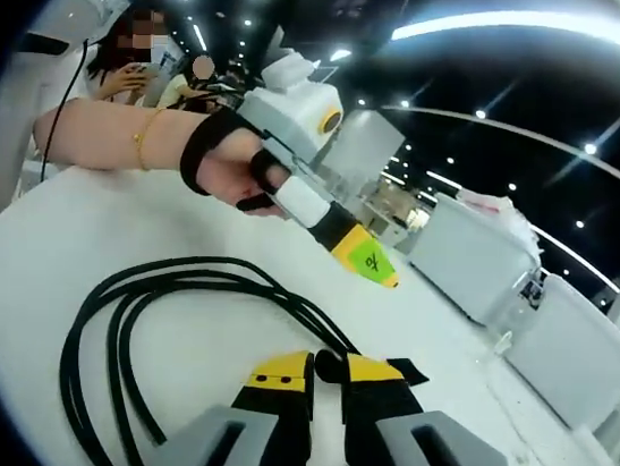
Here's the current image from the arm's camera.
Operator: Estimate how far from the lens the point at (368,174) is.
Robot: It's 4.98 m away.
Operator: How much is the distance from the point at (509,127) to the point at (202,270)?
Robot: About 3.63 m, straight-line.
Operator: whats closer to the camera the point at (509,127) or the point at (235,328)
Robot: I'd say the point at (235,328).
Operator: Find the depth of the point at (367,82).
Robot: Around 4.12 m.
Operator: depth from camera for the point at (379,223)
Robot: 3.79 m or so.
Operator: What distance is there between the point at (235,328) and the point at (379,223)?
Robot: Somewhere around 3.85 m.
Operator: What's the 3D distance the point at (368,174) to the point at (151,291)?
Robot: I get 5.22 m.
